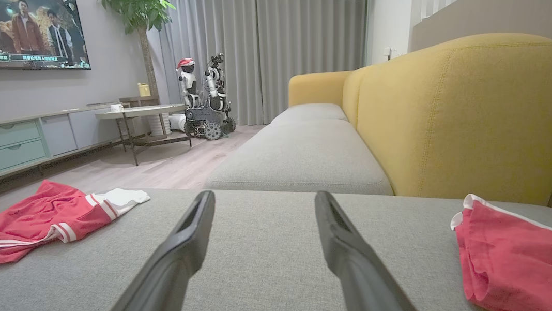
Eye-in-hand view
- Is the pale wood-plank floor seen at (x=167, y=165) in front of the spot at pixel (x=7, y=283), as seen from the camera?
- no
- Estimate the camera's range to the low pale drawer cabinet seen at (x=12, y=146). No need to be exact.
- 1.7 m
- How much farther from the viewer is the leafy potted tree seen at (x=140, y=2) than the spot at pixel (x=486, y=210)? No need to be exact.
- 2.7 m
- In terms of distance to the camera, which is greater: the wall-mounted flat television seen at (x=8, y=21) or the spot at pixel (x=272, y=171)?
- the wall-mounted flat television seen at (x=8, y=21)
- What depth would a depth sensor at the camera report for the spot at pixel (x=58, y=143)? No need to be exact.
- 2.0 m
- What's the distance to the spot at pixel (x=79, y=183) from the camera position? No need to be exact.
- 1.8 m
